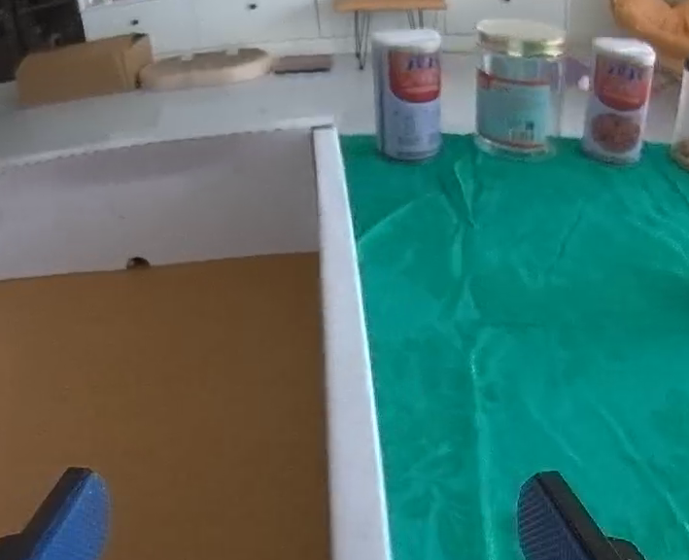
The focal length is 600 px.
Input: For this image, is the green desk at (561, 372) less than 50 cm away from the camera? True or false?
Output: true
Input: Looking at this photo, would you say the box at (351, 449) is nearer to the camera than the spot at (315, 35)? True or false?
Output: true
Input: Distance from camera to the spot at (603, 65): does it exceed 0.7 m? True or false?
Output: false
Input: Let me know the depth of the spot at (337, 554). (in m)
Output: 0.15 m from the camera.
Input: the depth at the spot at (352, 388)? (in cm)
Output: Maybe 20 cm.
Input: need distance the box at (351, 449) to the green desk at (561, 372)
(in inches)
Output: I'd say 8 in.
